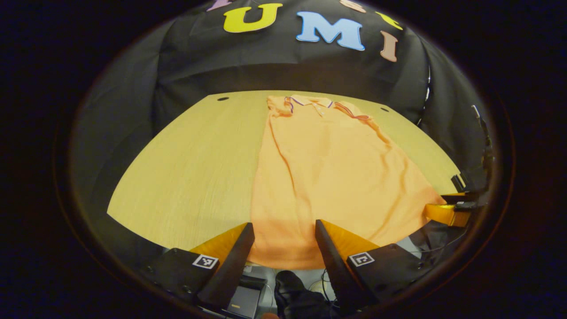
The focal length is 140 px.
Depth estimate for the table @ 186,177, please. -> The camera is 20.6 centimetres from the table @ 186,177.
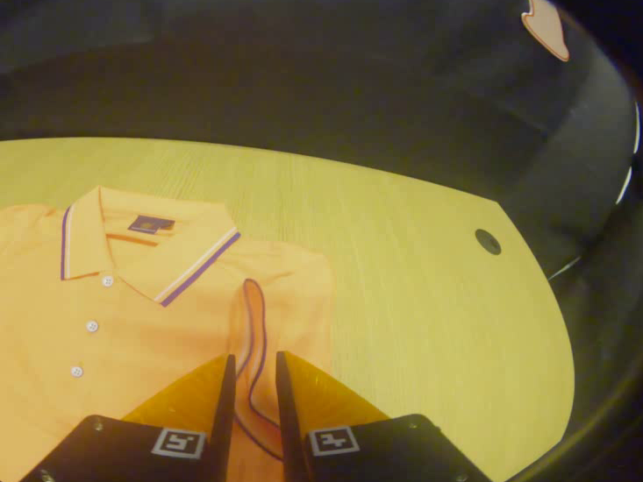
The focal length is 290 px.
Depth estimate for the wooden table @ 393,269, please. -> The camera is 28.0 centimetres from the wooden table @ 393,269.
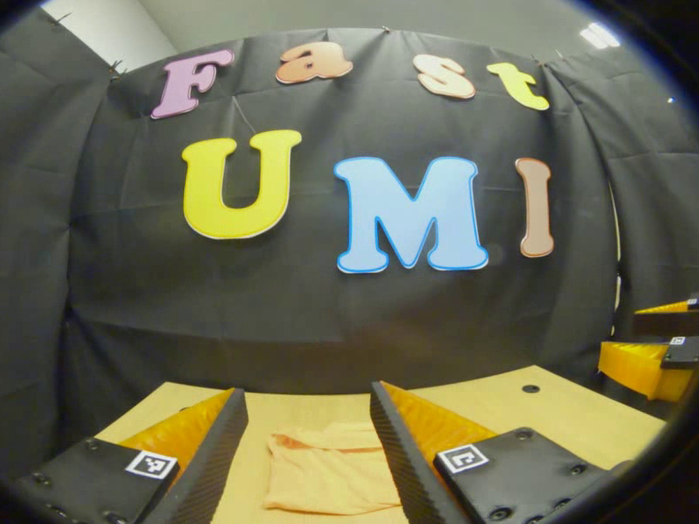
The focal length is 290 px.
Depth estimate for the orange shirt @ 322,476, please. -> The camera is 33.3 centimetres from the orange shirt @ 322,476.
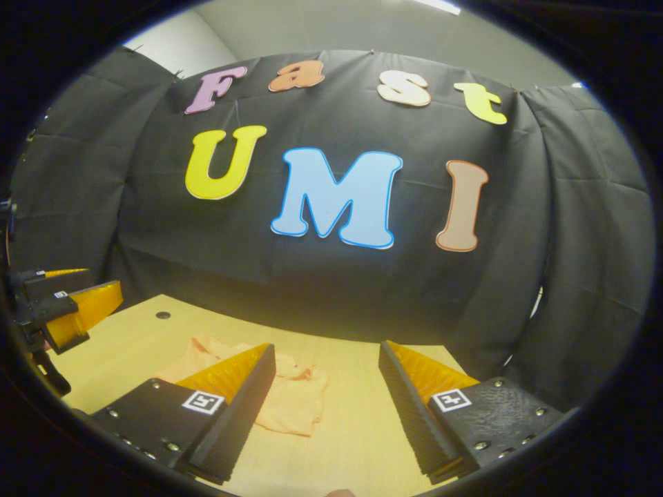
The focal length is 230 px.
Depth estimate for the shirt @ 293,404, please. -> The camera is 32.8 centimetres from the shirt @ 293,404.
